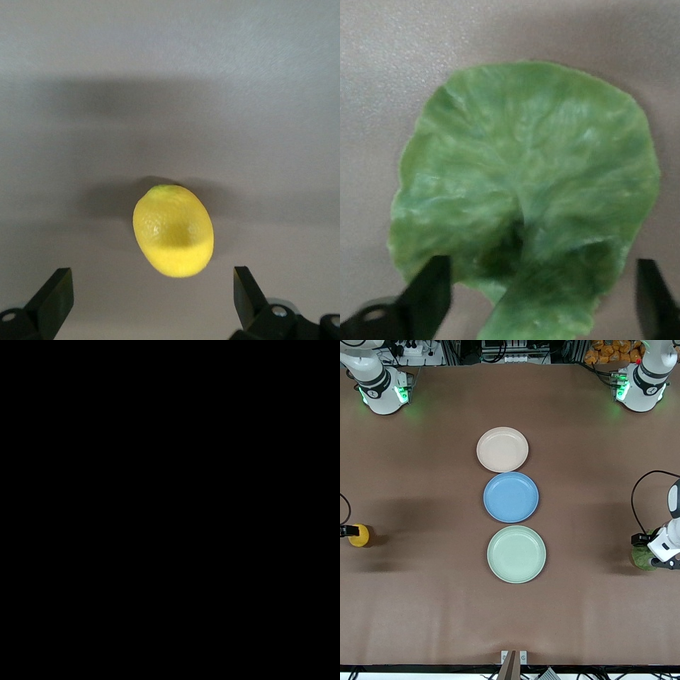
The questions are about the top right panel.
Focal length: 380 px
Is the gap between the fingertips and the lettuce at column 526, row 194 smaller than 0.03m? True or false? false
